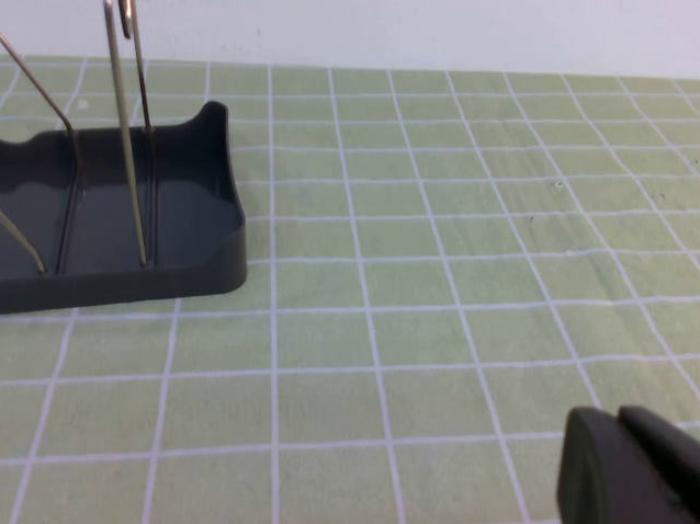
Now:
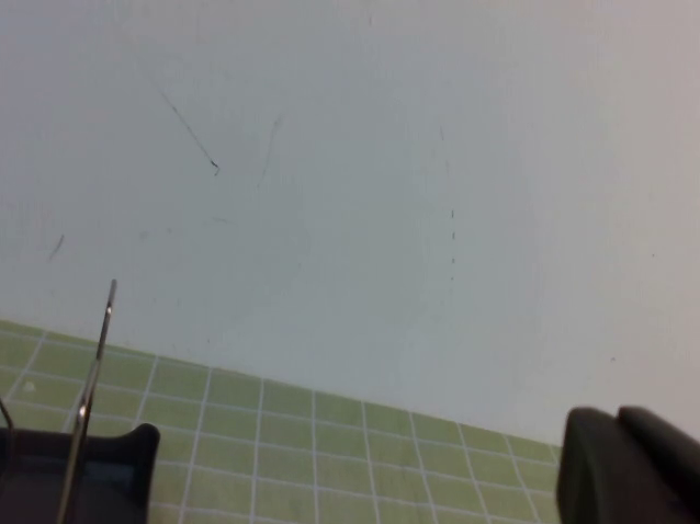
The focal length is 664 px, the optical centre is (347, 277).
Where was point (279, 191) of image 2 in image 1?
out of view
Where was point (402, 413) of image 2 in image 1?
[493, 75]
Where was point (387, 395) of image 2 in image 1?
[473, 57]
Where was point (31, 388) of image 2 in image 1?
[85, 105]
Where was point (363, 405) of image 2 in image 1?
[447, 74]
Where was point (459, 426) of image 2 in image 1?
[561, 77]
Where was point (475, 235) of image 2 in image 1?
out of view
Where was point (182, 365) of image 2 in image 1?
[238, 67]
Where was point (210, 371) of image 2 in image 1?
[269, 68]
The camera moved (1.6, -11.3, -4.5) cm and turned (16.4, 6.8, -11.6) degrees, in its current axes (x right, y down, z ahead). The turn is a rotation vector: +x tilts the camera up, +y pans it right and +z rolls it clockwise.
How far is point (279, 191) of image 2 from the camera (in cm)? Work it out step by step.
Match in image 1: out of view, so can't triangulate
Estimated depth: about 54.0 cm
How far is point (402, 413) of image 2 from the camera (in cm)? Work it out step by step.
Match in image 1: (493, 75)
Lens distortion: small
Corrected for the turn = (493, 75) rotated by (-16.4, -6.8, 11.6) degrees = (425, 295)
Disparity in y = 295 - 413 = -118 px
Pixels from centre = 295 - 277 = 18 px
Depth = (focal length * move down - pixels from centre * move ahead) / disparity = (664 * (-11.3) - 18 * (-4.5)) / (-118) = (-7503.2 - (-81)) / (-118) = -7422.2 / (-118) = 62.9 cm
